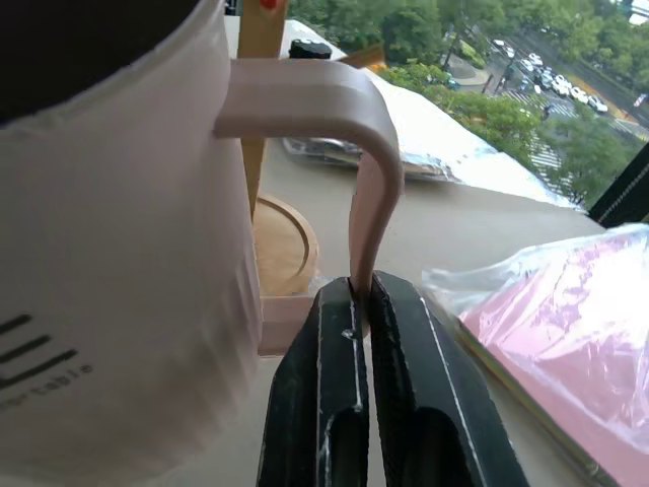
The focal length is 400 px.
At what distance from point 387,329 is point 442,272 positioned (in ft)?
0.955

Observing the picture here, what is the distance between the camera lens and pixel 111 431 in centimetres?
8.6

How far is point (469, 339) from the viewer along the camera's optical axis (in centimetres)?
30.3

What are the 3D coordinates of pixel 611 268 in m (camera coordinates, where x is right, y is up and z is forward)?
(0.288, -0.024, 0.390)

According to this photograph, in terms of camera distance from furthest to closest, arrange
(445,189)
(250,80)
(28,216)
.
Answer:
1. (445,189)
2. (250,80)
3. (28,216)

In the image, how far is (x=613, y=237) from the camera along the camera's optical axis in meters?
0.441

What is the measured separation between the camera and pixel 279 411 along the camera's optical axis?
0.061 m

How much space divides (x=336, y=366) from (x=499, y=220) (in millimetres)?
421

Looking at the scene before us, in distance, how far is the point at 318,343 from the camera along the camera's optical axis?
70mm

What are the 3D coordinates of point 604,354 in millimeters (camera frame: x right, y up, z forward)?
(211, -82, 293)

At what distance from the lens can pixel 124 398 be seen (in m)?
0.080

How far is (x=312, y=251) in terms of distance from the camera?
0.921 feet

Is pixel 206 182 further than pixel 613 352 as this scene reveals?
No

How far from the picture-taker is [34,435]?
0.076 meters

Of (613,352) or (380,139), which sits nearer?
(380,139)

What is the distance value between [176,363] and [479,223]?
1.294 ft

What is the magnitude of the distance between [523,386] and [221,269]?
26.6 centimetres

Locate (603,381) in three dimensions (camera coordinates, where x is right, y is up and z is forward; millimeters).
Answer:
(198, -96, 275)

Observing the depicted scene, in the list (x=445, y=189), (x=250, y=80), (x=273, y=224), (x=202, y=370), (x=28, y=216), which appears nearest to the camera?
(x=28, y=216)

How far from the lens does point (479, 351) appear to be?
29.6 centimetres

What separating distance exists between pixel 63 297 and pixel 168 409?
0.158ft

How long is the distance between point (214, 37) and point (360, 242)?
4.7 centimetres

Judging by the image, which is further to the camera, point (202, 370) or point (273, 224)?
point (273, 224)
